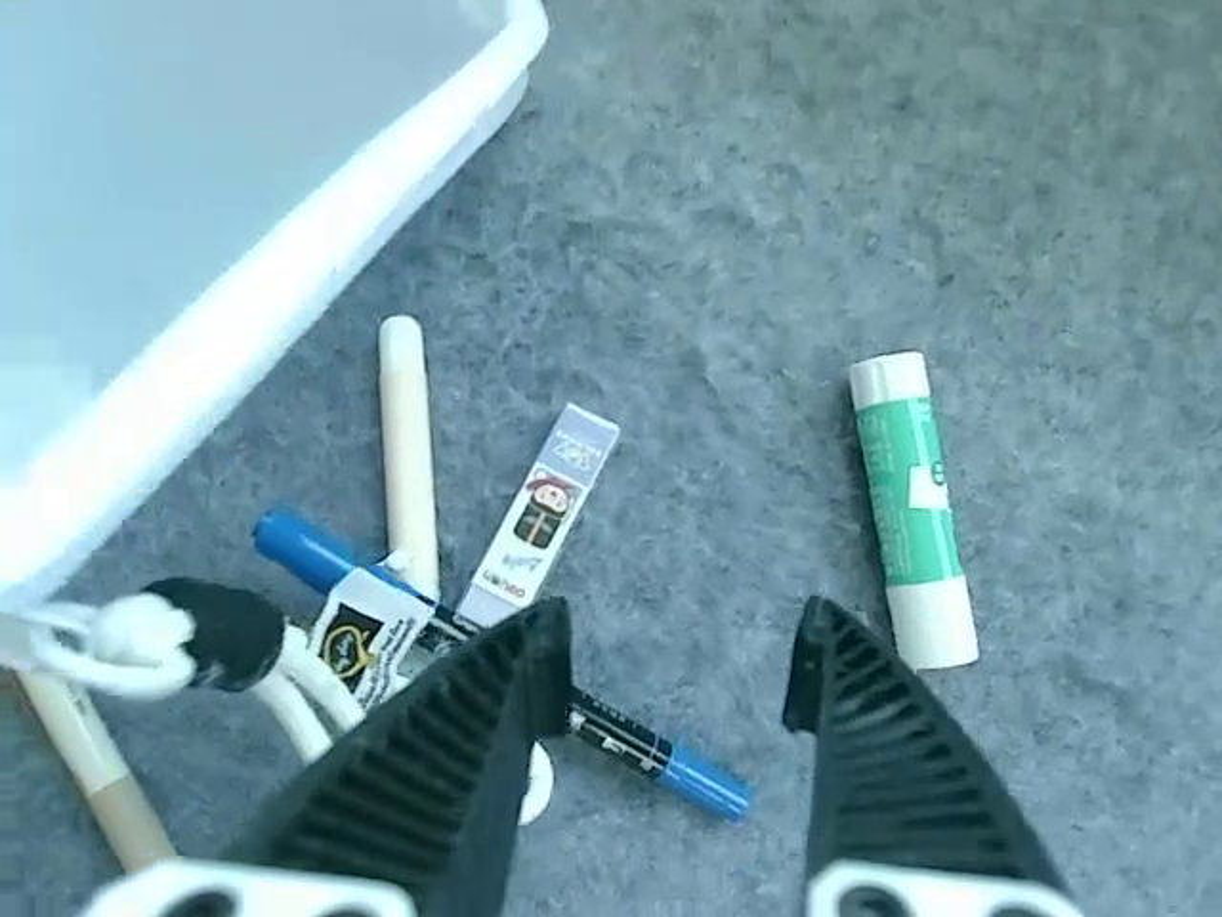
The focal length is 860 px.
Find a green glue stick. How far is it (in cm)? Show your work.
Position in the image: (907, 511)
Endpoints: (883, 356), (941, 668)
Apparent span = √((941 - 883)² + (668 - 356)²) = 317 px
True span ≈ 8.1 cm
Distance from the camera = focal length × true span / apparent span = 860 × 8.1 / 317 = 22.0 cm
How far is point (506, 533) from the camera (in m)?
0.216
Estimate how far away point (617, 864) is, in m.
0.223
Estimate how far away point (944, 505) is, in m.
0.221
